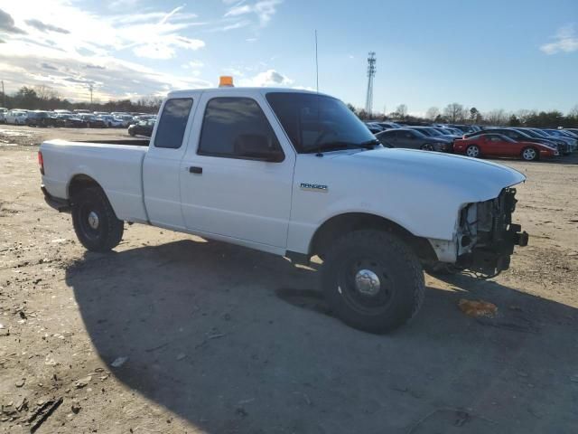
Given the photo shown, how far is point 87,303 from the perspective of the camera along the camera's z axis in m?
4.37

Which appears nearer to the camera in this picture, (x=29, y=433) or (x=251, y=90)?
(x=29, y=433)

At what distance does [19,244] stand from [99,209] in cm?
139

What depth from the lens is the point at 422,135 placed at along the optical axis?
2330cm

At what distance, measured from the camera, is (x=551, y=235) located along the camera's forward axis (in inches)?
284

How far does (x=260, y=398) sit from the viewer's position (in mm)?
2936

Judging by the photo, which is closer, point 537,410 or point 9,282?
point 537,410

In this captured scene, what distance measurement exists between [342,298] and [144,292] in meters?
2.09

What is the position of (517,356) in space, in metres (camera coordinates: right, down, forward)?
(1.79, 1.09, 3.54)

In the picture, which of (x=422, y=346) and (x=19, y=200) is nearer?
(x=422, y=346)

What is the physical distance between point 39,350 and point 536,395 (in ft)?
11.9

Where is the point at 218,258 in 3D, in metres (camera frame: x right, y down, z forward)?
(-0.92, 0.53, 5.88)

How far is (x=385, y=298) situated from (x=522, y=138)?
947 inches

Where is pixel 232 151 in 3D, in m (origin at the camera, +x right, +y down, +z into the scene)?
(-0.55, -0.64, 4.43)

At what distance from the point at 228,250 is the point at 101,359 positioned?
291 cm

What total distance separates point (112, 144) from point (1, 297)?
2451 millimetres

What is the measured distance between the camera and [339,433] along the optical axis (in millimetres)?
2625

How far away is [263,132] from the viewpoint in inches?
167

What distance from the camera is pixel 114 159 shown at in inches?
213

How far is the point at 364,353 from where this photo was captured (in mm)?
3529

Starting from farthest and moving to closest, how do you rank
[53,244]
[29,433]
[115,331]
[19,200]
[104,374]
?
[19,200] > [53,244] > [115,331] > [104,374] > [29,433]

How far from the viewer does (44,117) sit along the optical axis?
160ft

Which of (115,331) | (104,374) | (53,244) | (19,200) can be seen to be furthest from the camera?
(19,200)
